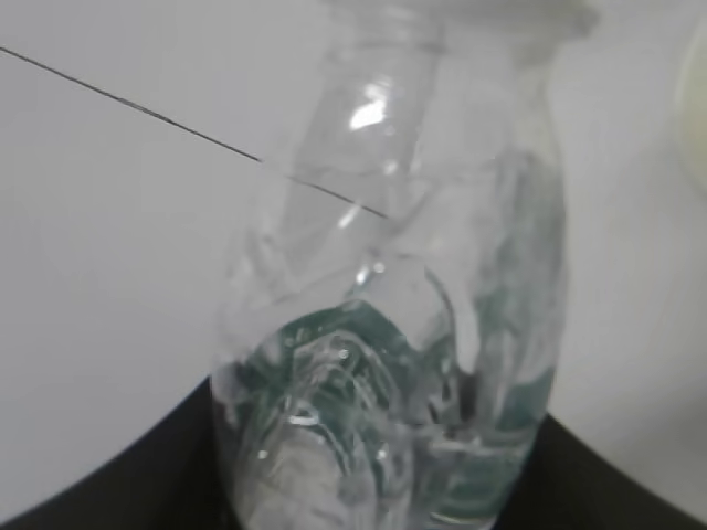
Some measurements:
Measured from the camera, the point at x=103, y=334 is 403 mm away.
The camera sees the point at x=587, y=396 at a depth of 236 mm.
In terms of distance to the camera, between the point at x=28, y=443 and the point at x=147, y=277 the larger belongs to the point at x=147, y=277.
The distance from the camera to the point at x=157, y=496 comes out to 71 mm.
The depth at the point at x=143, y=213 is 440 mm.
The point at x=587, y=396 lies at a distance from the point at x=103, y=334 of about 330 mm.
